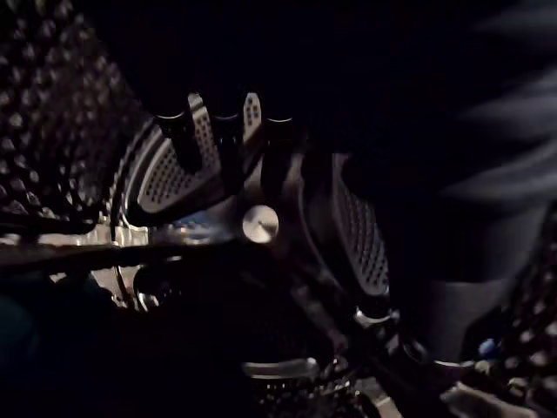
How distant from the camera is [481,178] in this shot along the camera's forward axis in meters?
0.07

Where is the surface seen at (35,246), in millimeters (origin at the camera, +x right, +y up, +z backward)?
(-186, -21, -195)

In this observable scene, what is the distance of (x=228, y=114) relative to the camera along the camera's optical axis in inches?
4.99

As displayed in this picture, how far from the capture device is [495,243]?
82 millimetres

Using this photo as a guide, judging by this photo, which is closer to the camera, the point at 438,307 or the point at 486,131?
the point at 486,131

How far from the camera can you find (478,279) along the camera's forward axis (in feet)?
0.31

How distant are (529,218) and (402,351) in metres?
0.09

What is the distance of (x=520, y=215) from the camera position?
0.245ft

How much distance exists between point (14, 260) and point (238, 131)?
16.4 centimetres

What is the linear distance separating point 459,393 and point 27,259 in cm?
25.6

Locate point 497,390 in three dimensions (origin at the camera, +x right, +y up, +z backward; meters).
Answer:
(0.105, -0.086, -0.129)

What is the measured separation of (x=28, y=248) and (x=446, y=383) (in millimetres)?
270

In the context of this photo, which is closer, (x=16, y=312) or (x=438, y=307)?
(x=438, y=307)

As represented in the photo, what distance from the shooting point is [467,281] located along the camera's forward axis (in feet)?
0.32

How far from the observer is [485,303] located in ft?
0.32

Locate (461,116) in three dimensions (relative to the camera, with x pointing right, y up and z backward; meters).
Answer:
(0.041, 0.023, -0.061)

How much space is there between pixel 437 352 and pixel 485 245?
0.07 meters

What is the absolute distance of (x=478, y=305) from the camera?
99 mm

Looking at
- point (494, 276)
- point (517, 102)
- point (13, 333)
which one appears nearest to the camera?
point (517, 102)

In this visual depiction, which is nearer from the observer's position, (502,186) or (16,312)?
(502,186)

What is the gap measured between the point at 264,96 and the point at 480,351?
0.413 ft

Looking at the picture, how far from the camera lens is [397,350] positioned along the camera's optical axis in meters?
0.14

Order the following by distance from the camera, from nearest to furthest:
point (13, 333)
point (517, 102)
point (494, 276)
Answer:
point (517, 102)
point (494, 276)
point (13, 333)
